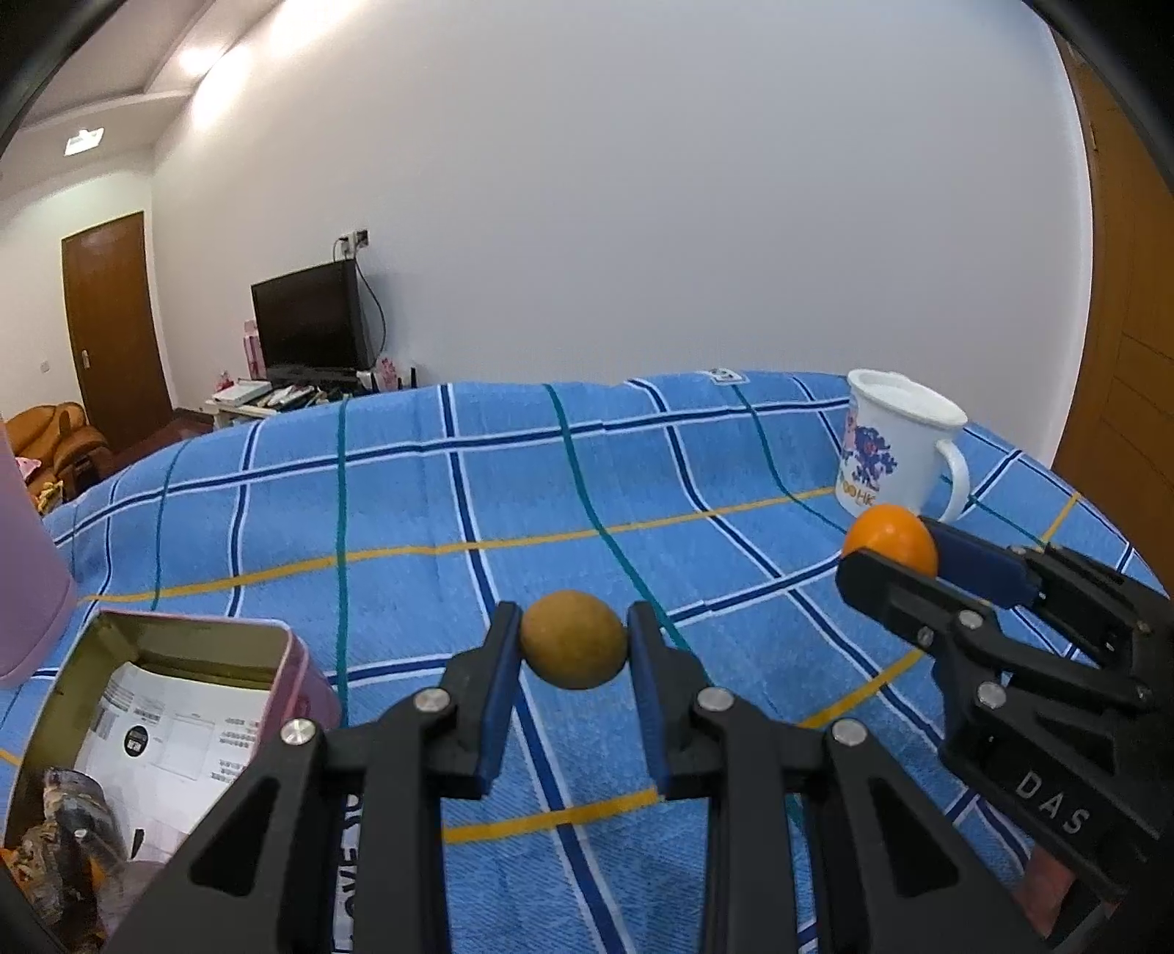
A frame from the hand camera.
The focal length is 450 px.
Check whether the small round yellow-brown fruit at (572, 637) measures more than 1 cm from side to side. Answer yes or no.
yes

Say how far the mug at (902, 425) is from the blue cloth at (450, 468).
30 cm

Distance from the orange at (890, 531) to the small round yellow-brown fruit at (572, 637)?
10 cm

